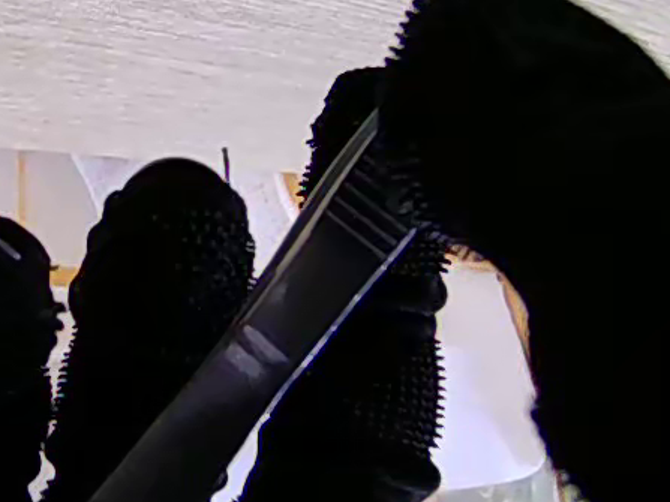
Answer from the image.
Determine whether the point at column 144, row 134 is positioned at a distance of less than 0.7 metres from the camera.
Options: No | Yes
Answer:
Yes
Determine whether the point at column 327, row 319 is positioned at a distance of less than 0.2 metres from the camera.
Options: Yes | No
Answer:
Yes
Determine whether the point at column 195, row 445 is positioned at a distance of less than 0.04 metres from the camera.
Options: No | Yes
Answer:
No
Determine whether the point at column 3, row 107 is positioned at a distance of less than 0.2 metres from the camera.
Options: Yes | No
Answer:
No
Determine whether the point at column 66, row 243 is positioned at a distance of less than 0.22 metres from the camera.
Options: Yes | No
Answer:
No
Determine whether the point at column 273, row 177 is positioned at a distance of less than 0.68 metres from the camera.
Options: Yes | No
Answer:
Yes
